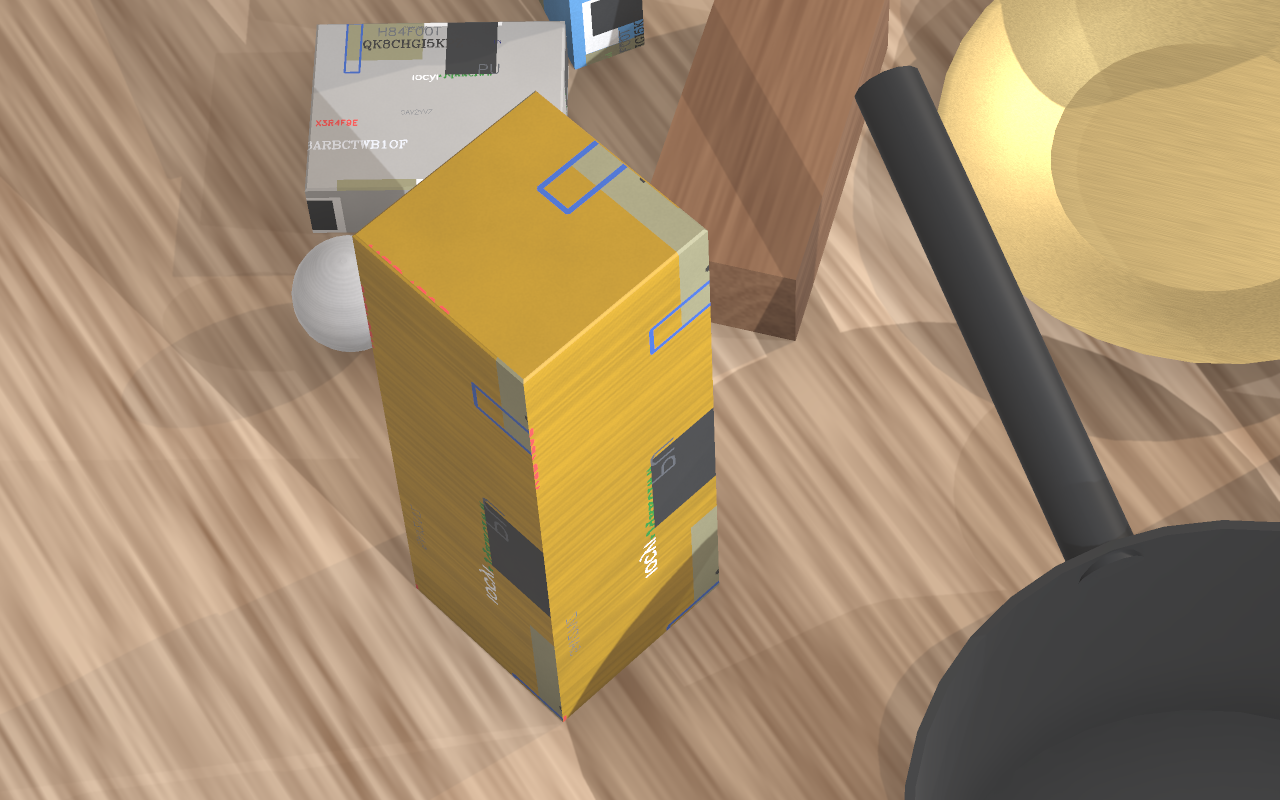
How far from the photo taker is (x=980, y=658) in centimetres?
103.0

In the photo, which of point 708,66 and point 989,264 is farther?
point 708,66

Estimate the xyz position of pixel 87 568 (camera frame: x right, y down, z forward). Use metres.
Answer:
(-0.184, 0.056, 1.176)

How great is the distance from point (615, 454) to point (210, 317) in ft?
0.789

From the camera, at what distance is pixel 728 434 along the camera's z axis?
119.5cm

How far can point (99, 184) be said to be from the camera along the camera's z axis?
1259 mm

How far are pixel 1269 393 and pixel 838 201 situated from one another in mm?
165

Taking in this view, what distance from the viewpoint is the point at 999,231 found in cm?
121.4

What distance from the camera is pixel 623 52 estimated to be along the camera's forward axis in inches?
50.45

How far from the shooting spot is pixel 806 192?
1201mm

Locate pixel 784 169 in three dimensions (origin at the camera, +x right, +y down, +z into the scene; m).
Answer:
(0.049, -0.079, 1.206)

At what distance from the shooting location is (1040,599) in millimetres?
1035

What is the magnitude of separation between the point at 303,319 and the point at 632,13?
0.171 meters

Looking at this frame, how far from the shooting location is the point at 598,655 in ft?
3.692

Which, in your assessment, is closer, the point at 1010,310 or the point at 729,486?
the point at 1010,310

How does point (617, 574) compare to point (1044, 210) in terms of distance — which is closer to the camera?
point (617, 574)

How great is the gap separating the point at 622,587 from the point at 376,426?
13.7 centimetres
